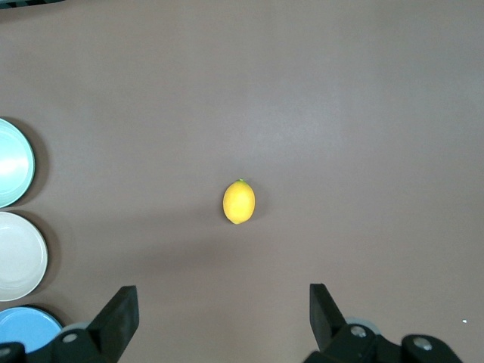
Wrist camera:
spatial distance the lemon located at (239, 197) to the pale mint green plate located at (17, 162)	49.1cm
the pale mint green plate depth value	63.1cm
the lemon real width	7.5cm
